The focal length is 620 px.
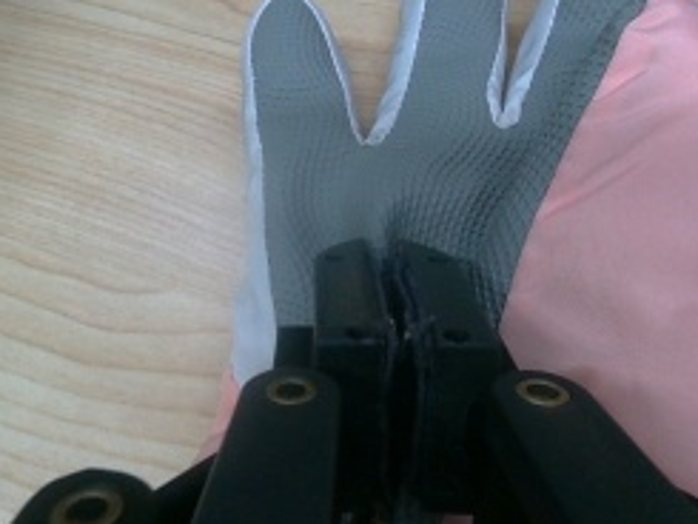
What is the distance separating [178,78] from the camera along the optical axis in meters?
0.175

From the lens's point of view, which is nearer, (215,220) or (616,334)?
(616,334)

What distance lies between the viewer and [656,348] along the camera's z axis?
3.98 inches

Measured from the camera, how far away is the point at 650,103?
118 mm

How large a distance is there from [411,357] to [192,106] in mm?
116

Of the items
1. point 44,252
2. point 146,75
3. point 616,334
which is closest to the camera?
point 616,334

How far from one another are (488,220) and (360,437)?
0.198 ft

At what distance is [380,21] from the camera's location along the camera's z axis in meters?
0.174

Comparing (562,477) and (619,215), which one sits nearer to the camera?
(562,477)

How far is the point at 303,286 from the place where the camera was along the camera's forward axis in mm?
110

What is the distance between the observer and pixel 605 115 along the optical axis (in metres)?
0.123

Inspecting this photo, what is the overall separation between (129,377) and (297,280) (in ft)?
0.183

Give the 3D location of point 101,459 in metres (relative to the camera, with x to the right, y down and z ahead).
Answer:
(-0.055, 0.044, 0.133)

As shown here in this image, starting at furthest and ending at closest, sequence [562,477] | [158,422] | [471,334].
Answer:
[158,422], [471,334], [562,477]

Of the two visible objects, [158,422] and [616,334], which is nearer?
[616,334]

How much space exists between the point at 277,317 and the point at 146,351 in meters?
0.051

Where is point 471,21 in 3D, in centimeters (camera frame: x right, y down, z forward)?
(2.9, -5.8, 15.0)

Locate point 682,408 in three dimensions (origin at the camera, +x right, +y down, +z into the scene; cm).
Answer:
(5.1, 2.3, 9.8)

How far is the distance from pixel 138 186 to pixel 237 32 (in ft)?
0.182

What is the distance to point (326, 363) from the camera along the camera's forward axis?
0.254 feet

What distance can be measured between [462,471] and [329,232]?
56 millimetres

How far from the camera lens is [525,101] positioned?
0.138 meters

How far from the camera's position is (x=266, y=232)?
0.385 ft
